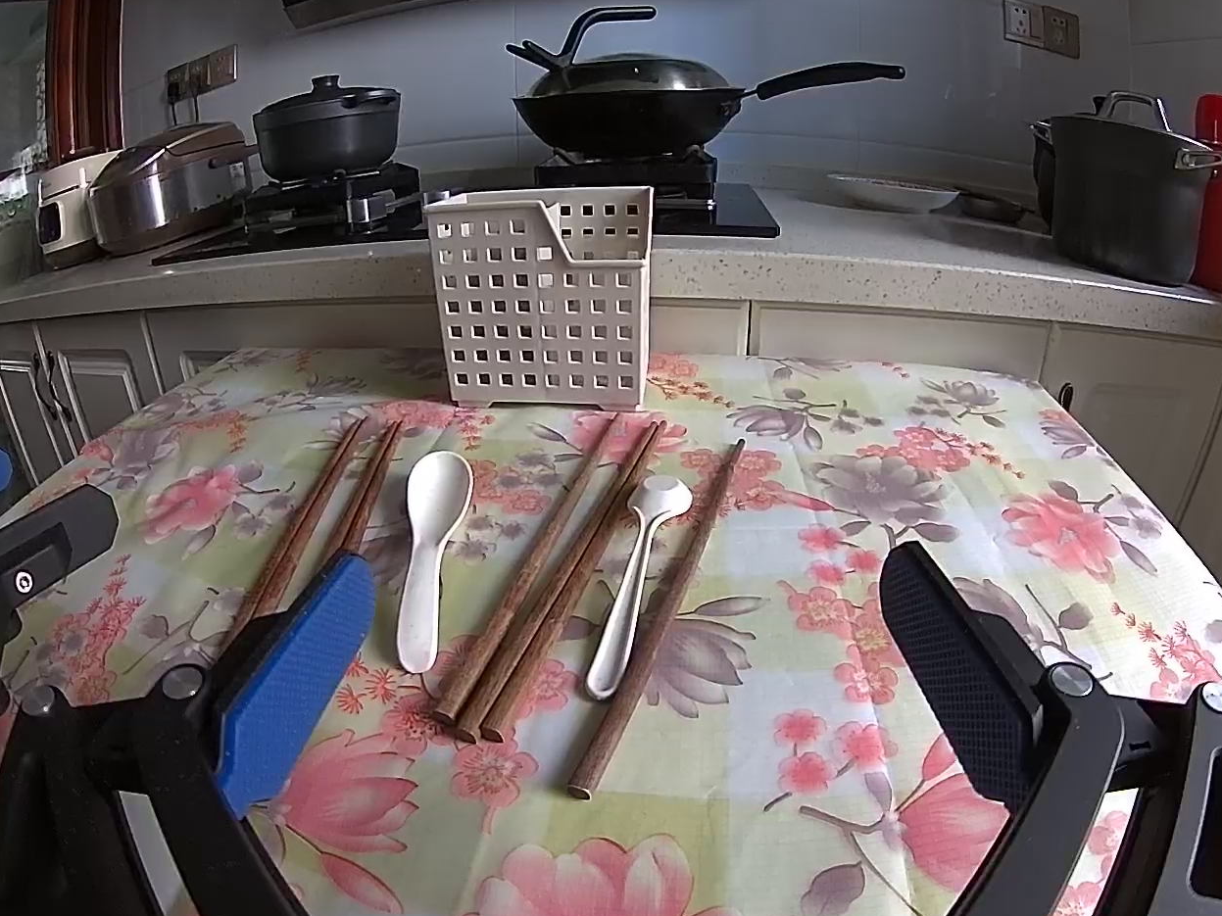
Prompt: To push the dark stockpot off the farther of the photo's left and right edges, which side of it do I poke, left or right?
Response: right

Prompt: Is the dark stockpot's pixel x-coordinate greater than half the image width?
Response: yes

